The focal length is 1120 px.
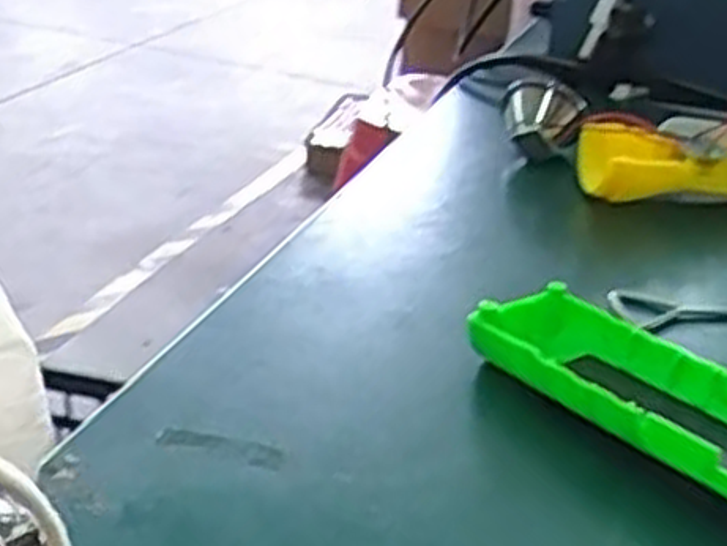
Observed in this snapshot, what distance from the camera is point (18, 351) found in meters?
0.26

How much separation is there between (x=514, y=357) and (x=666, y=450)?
0.06 m

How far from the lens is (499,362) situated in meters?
0.36

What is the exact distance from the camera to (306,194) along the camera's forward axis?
8.327 ft

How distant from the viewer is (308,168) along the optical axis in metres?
2.64

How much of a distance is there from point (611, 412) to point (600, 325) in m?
0.06

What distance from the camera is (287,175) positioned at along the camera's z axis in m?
2.66

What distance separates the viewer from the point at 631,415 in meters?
0.31

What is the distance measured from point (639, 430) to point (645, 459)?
11 mm

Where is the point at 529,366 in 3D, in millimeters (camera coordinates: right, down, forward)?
(52, 29, 345)

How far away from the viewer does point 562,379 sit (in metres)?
0.33

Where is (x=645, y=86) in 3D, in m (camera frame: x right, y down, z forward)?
(0.171, -0.113, 0.669)

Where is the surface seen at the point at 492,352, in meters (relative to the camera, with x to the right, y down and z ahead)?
(0.042, 0.026, 0.361)

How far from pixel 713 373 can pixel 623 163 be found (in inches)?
7.03

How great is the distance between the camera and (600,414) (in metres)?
0.32

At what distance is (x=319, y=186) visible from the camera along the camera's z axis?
2588 millimetres
